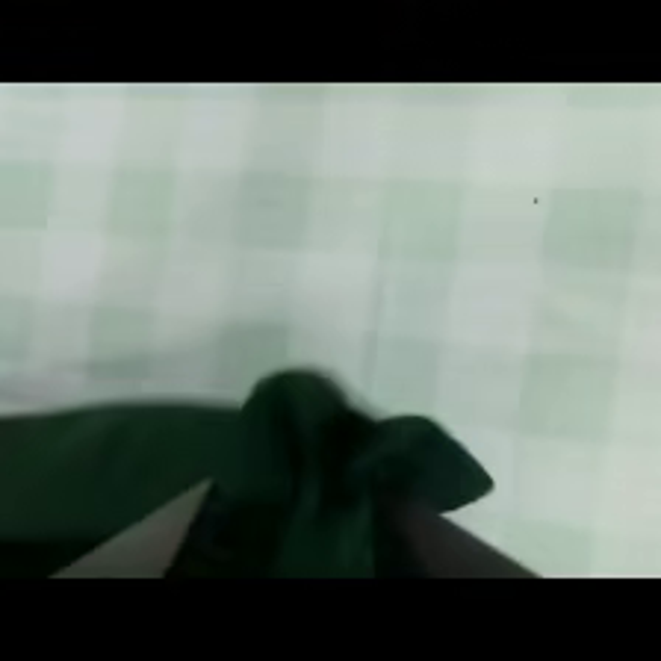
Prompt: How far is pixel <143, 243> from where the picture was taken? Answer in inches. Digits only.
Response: 15.6

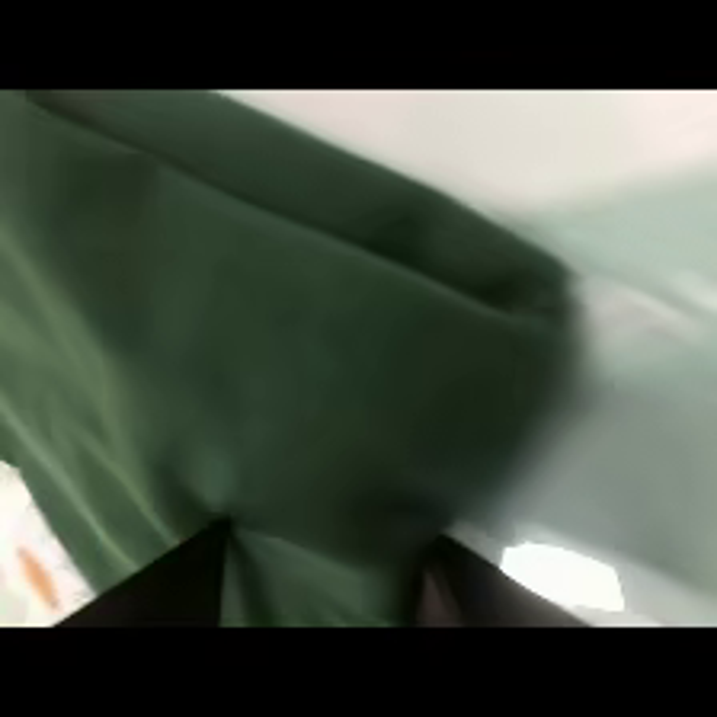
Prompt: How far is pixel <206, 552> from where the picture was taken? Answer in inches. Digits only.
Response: 6.8

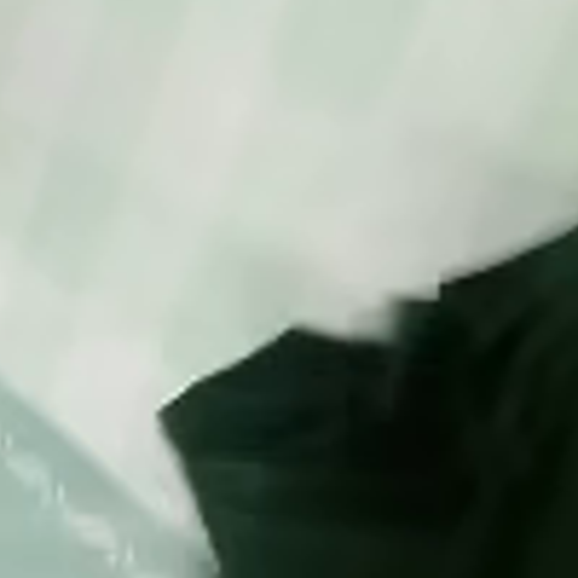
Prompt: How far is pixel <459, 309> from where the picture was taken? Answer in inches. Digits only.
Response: 11.9

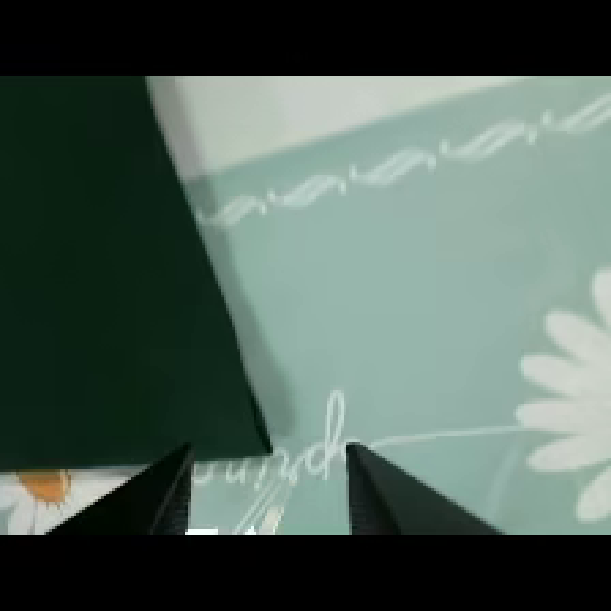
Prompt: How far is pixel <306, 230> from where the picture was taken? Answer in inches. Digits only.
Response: 10.7

